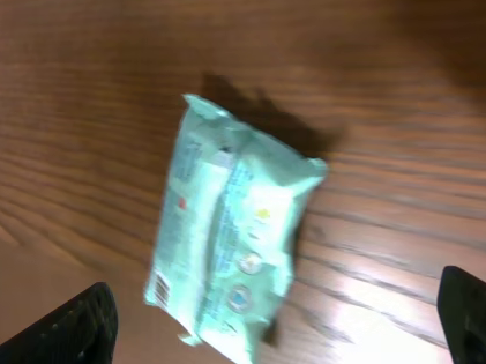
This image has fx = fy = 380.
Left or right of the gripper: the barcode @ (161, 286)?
For the barcode @ (161, 286), it's left.
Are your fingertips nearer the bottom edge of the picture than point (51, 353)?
No.
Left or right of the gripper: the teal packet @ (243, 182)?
For the teal packet @ (243, 182), it's left.
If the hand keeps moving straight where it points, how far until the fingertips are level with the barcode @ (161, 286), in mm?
79 millimetres ahead.
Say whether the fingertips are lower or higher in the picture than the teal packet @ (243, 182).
In the picture, the fingertips appear lower than the teal packet @ (243, 182).
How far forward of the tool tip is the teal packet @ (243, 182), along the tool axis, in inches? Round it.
The teal packet @ (243, 182): 3 inches.
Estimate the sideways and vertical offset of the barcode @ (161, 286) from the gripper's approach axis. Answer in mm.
You'd move 55 millimetres to the left and 63 millimetres down.
